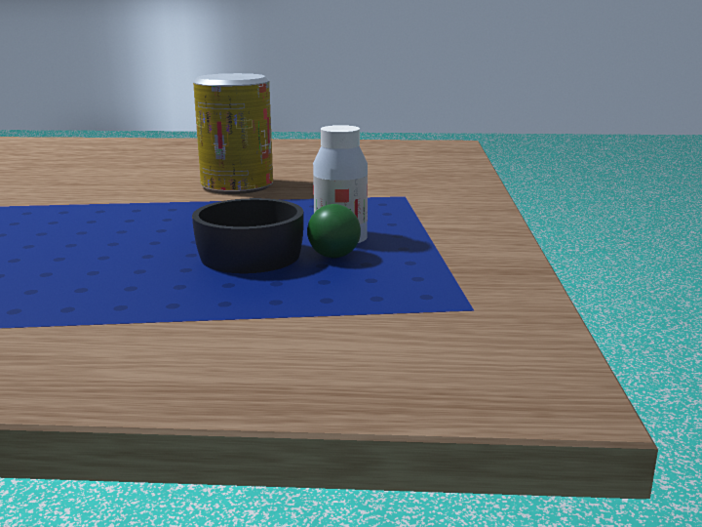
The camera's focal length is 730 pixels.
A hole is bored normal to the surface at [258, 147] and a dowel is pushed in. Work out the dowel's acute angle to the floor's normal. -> 90°
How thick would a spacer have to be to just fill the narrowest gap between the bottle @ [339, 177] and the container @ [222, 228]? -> 20 millimeters
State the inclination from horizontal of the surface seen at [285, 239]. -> 87°
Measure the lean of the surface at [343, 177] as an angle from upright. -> 1°
